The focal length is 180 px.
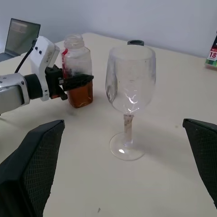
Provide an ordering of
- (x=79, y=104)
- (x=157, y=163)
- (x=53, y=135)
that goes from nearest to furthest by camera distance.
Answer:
(x=53, y=135) → (x=157, y=163) → (x=79, y=104)

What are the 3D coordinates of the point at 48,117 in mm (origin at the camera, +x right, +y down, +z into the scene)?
(-140, 22, 414)

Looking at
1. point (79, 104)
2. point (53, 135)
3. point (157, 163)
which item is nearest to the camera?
point (53, 135)

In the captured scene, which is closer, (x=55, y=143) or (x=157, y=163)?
(x=55, y=143)

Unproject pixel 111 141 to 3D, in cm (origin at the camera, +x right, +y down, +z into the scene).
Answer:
(0.5, 6.4, 34.6)

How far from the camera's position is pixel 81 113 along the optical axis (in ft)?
1.381

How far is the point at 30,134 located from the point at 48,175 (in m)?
0.019

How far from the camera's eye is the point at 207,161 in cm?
8.0

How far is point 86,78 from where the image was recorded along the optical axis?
0.375 meters

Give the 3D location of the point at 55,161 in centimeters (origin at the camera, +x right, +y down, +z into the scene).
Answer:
(-2.6, 2.5, 8.5)

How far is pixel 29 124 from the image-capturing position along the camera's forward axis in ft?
1.309

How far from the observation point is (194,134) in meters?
0.092

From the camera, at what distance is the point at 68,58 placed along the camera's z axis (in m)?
0.339

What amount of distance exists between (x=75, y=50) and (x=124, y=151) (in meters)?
0.211

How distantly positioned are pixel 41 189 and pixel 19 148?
0.72 inches

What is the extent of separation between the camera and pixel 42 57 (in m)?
0.311

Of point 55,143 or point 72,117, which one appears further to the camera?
point 72,117

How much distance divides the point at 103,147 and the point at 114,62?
0.182m

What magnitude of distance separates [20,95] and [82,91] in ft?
0.423

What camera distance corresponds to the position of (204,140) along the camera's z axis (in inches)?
3.26

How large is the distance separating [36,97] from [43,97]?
0.045 ft

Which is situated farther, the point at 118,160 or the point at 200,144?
the point at 118,160

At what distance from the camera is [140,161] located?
0.309 metres
